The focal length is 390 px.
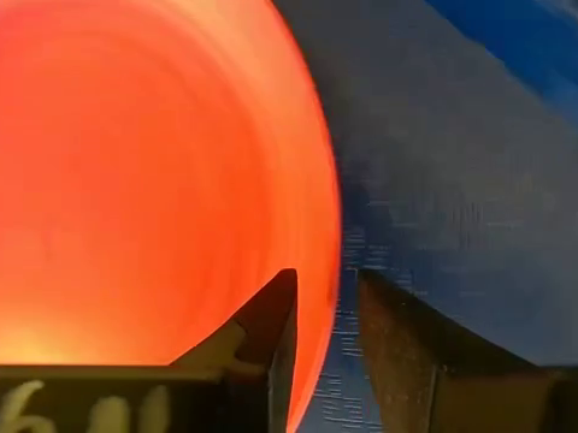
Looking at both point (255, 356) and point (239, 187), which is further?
point (239, 187)

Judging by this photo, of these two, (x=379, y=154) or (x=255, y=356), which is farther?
(x=379, y=154)

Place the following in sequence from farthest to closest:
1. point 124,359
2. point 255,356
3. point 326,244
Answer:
1. point 124,359
2. point 326,244
3. point 255,356

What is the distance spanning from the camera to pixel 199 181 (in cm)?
15.6

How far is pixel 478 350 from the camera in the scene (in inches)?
2.45

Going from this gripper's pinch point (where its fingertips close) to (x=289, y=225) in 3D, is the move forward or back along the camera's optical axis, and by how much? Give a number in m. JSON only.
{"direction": "forward", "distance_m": 0.036}

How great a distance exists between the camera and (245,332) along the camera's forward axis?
0.224 ft

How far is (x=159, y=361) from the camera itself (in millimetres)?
160

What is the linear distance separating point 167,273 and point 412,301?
108 mm

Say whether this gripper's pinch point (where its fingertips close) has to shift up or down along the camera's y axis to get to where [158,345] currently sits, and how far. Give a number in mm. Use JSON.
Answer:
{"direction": "down", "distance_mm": 33}

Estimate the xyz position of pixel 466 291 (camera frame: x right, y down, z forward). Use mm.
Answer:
(65, 28, 141)

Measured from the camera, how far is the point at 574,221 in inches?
5.22

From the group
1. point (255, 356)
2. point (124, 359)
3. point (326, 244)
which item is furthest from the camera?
point (124, 359)

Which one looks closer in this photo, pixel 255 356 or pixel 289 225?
pixel 255 356

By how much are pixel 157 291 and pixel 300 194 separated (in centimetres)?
7.2

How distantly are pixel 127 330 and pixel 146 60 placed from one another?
0.368 feet

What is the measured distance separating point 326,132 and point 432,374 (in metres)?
0.108

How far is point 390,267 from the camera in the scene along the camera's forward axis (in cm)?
14.6

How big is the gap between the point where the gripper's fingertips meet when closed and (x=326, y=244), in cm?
3.4

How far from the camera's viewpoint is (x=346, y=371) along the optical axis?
0.490 feet

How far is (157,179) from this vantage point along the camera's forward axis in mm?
161

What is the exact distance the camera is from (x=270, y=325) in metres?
0.071

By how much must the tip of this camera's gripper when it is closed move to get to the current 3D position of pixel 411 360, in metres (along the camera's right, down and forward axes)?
(0.010, 0.005, -0.041)

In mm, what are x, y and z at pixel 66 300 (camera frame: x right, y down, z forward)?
(-97, 37, 171)

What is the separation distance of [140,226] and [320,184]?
0.078 metres

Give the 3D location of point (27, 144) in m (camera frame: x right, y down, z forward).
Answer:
(-0.118, -0.032, 0.176)
